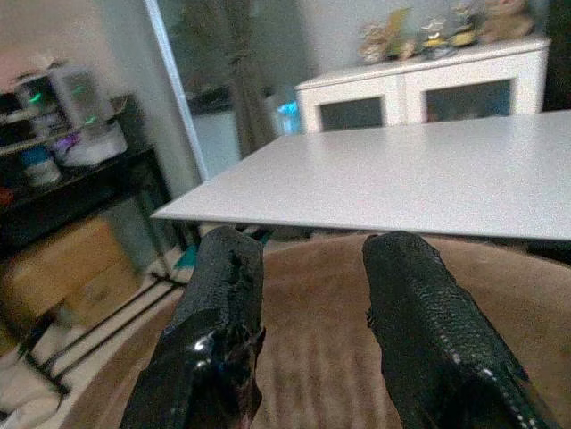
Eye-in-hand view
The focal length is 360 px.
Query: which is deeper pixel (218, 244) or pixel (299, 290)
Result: Pixel (299, 290), I'd say.
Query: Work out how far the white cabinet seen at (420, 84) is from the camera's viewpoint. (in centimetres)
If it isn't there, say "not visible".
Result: Roughly 107.9cm from the viewpoint.
